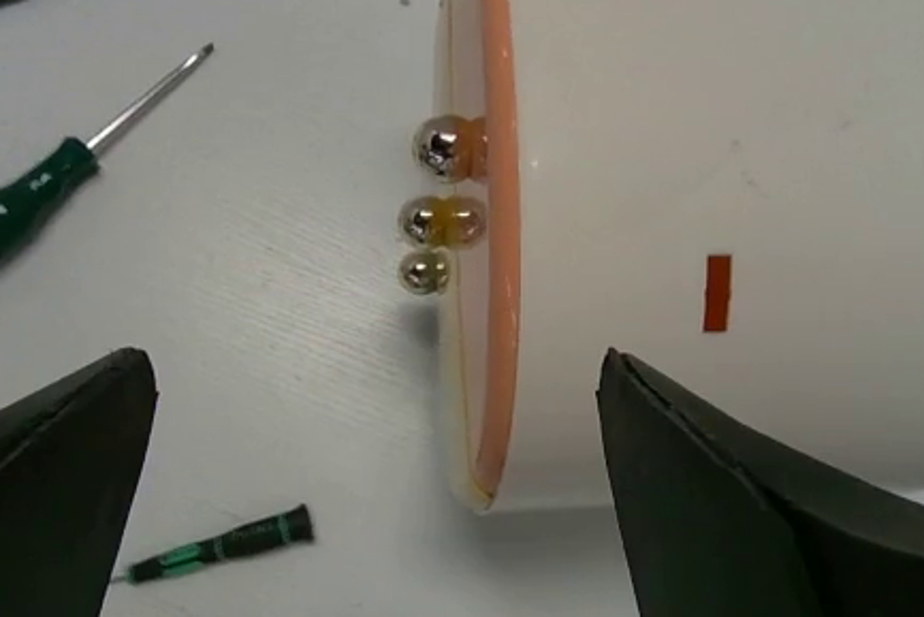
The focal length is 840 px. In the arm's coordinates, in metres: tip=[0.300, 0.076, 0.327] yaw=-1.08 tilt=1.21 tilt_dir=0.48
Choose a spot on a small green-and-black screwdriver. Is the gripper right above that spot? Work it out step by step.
Small green-and-black screwdriver: pixel (278, 530)
Spot straight below the gripper: (374, 489)
Error right in the image ~ -0.049 m
Error up in the image ~ -0.021 m
Image right, in the arm's axes = (cos(yaw), sin(yaw)) = (cos(-1.08), sin(-1.08)) = (0.471, -0.882)
Image up, in the arm's axes = (-sin(yaw), cos(yaw)) = (0.882, 0.471)
Move = error right * image right + error up * image up = -0.049 * (0.471, -0.882) + (-0.021) * (0.882, 0.471) = (-0.042, 0.033) m
Target = tip + move = (0.300, 0.076) + (-0.042, 0.033) = (0.258, 0.109) m
Length of the move = sqrt((-0.042)**2 + 0.033**2) = 0.053 m
Lined up (within 0.02 m)? 0.053 >= 0.02, so no
